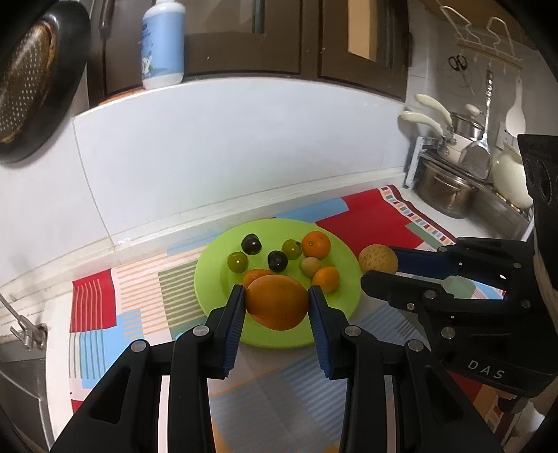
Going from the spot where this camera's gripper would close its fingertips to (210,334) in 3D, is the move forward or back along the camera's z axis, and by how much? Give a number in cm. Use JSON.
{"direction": "back", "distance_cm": 5.5}

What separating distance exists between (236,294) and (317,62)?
43.4 centimetres

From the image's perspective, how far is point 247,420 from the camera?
14.3 centimetres

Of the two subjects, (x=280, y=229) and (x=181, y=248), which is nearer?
(x=181, y=248)

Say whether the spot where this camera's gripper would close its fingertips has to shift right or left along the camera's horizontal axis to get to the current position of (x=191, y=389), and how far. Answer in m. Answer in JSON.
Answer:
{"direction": "left", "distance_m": 0.025}

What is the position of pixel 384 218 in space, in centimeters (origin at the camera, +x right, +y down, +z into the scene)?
(22.3, -3.7, 40.2)

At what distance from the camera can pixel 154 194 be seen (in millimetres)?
260

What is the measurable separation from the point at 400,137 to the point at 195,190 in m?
0.51

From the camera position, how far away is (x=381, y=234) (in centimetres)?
36.3

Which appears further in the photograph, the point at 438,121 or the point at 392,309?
the point at 438,121

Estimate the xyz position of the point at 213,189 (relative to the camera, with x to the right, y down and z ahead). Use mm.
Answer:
(-94, -70, 306)

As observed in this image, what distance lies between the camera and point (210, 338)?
0.07 metres

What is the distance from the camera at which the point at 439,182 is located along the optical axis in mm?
415

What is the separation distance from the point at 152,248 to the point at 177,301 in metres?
0.10

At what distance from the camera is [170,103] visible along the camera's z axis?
0.663ft

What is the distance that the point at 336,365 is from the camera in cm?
6.5

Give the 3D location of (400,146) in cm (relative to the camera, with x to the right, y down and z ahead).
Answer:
(33.1, -24.0, 46.8)

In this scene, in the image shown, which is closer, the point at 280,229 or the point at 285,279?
the point at 285,279

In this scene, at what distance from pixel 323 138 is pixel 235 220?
0.21m

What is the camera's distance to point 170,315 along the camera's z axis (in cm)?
22.8

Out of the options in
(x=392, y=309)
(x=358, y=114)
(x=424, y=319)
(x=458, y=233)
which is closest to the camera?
(x=424, y=319)

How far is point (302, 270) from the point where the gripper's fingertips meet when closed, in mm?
149

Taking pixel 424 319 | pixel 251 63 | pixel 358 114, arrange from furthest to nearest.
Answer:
pixel 358 114 > pixel 251 63 > pixel 424 319

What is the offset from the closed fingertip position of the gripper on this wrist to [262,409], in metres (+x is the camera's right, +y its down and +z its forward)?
(-0.013, 0.128, 0.021)

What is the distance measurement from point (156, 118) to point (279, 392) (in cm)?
33.3

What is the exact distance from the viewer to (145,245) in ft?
0.91

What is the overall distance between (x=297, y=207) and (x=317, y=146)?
118 mm
